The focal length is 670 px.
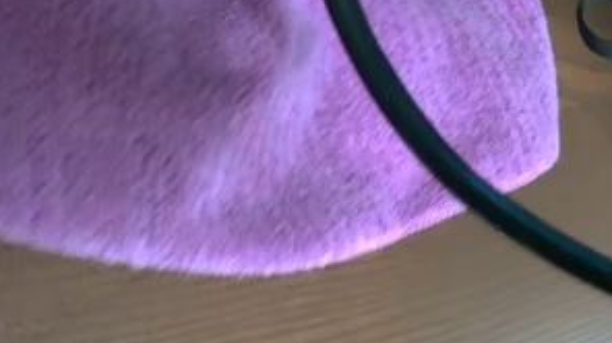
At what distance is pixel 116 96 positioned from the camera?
8.20 inches

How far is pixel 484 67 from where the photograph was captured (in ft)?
0.951

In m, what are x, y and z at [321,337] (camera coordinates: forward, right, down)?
(0.237, 0.006, 0.058)

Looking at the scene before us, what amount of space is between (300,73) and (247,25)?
2.4 centimetres

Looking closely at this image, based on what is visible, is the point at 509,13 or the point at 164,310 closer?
the point at 164,310

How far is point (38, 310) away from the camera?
0.623 ft

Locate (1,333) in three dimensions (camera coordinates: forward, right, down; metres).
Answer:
(0.185, -0.075, 0.041)

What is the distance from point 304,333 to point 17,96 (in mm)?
114

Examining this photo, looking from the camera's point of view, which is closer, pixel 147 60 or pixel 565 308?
pixel 147 60

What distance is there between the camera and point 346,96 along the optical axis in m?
0.252

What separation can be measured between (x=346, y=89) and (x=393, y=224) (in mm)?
53

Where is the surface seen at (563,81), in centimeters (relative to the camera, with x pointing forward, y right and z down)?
(34.2, 13.8, -4.8)

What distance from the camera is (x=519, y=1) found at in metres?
0.306

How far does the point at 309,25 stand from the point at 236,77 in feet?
0.112

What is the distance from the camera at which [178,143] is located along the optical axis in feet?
0.698

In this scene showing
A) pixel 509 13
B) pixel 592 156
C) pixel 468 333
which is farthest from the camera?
pixel 592 156

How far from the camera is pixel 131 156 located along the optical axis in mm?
204

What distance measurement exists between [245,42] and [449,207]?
0.105 meters

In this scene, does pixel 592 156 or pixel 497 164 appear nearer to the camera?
pixel 497 164

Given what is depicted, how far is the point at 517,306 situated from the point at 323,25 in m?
0.156

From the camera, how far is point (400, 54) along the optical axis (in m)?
0.270

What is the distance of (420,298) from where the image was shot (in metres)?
0.266

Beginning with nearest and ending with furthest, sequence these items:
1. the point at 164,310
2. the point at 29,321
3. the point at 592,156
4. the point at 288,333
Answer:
the point at 29,321
the point at 164,310
the point at 288,333
the point at 592,156
